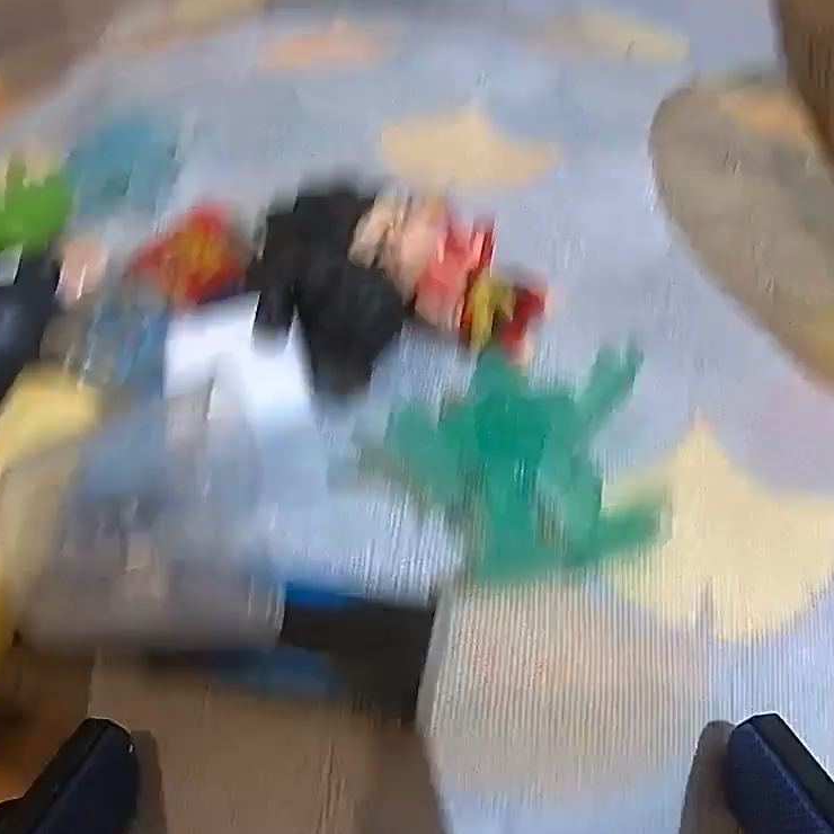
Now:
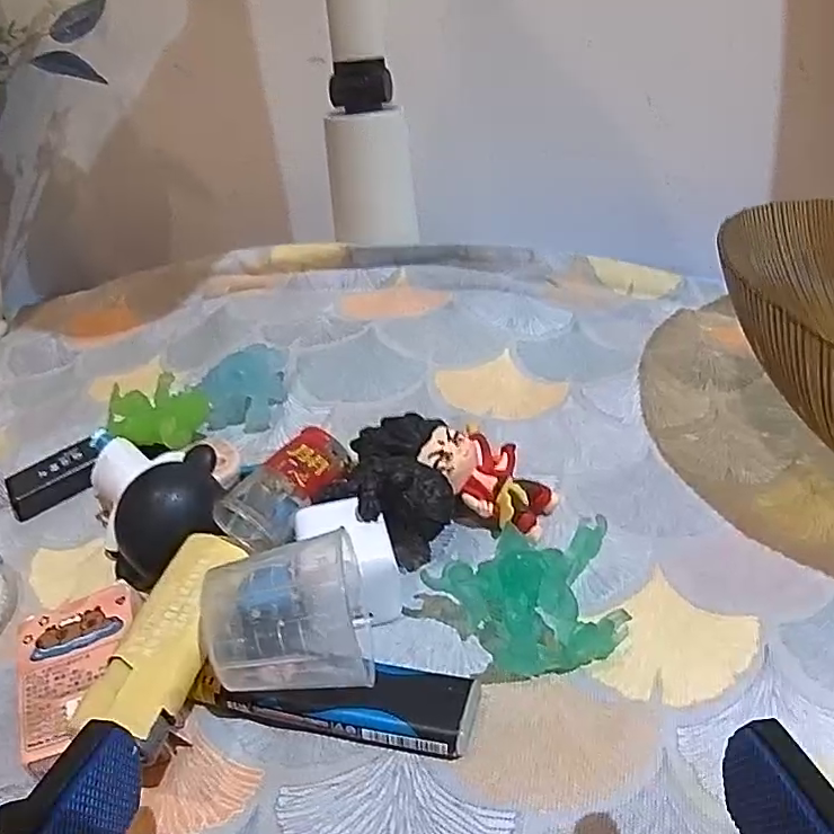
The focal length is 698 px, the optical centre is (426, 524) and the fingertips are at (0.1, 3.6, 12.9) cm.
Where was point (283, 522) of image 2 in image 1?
[149, 354]
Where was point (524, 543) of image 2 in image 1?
[512, 376]
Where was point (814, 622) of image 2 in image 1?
out of view
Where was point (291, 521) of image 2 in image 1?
[159, 353]
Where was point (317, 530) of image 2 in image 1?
[193, 368]
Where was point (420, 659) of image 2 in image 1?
[355, 570]
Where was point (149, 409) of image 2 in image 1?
out of view
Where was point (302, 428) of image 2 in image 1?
[194, 204]
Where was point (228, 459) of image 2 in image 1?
[87, 263]
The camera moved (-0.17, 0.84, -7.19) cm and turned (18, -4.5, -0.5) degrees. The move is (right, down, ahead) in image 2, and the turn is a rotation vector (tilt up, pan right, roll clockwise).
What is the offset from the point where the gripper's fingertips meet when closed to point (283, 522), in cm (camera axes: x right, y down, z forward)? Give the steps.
Same point in image 1: (149, 354)
Lens distortion: too large to triangulate
Depth by eye ≈ 20.8 cm
Right of the camera = (x − centre x) × depth ÷ focal length = (283 − 426) × 20.8 ÷ 698 = -4.3 cm
Down from the camera = (y − centre y) × depth ÷ focal length = (522 − 524) × 20.8 ÷ 698 = -0.1 cm
From the fingertips = (right, down, depth) − fingertips = (-4.3, -0.1, 20.8) − (0.1, 3.6, 12.9) = (-4.4, -3.7, 7.9) cm
Between the fingers? no
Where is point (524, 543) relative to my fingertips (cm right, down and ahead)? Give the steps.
Same point in image 1: (512, 376)
Lens distortion: small
Corrected for the turn = (512, 376) rotated by (-18, 4.5, 0.5) degrees = (567, 598)
Parallax in y = 598 − 543 = 55 px
Pixels from centre = 598 − 524 = 74 px
Depth = (focal length × move down − pixels from centre × move ahead) ÷ parallax = (698 × 0.84 − 74 × (-7.19)) ÷ 55 = (586.32 − (-532.06)) ÷ 55 = 1118.38 ÷ 55 = 20.3 cm
Right of the camera = (x − centre x) × depth ÷ focal length = (524 − 426) × 20.3 ÷ 698 = 2.9 cm
Down from the camera = (y − centre y) × depth ÷ focal length = (543 − 524) × 20.3 ÷ 698 = 0.6 cm
From the fingertips = (right, down, depth) − fingertips = (2.9, 0.6, 20.3) − (0.1, 3.6, 12.9) = (2.8, -3.0, 7.4) cm
Between the fingers? no
